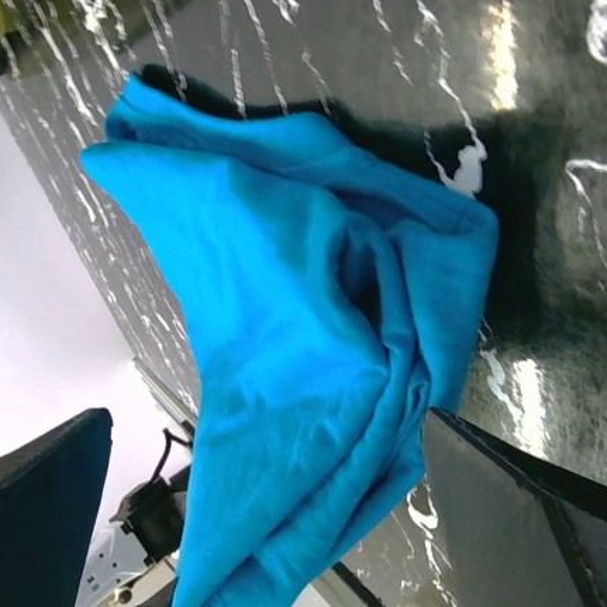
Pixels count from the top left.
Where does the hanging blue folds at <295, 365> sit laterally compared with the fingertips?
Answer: Right by 0.9 cm
